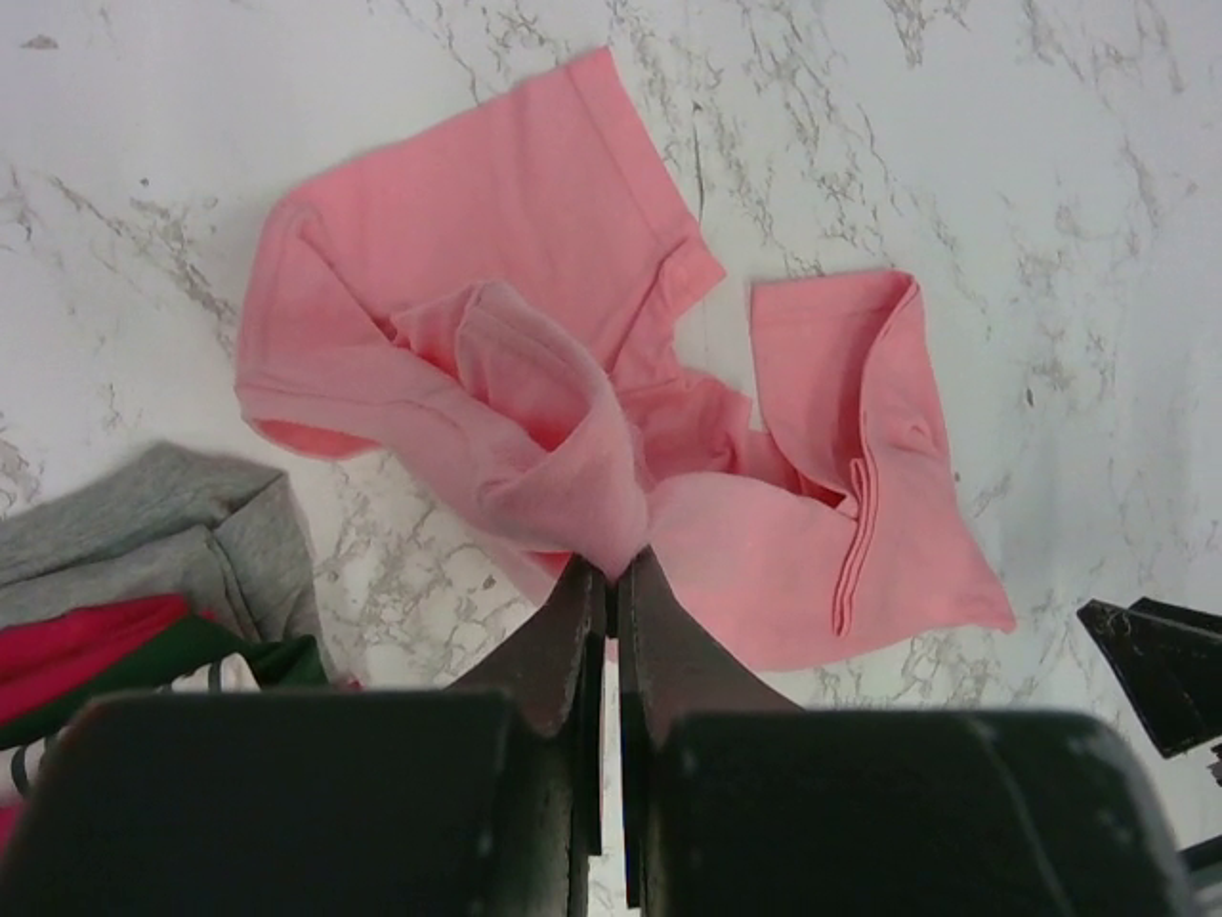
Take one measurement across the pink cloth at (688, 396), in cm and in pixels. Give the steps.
Real size ~ 42.6 cm
Edges: (325, 175), (999, 585)
Size in the image = sqrt((999 - 325)**2 + (585 - 175)**2) = 789 px
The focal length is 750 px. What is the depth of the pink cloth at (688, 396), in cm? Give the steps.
Depth = focal length * real size / size in the image = 750 * 42.6 / 789 = 40.5 cm
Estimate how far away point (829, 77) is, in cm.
43.0
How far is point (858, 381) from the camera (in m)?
0.430
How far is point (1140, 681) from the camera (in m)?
0.365
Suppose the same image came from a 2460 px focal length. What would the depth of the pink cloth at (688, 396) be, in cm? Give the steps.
Depth = focal length * real size / size in the image = 2460 * 42.6 / 789 = 132.8 cm
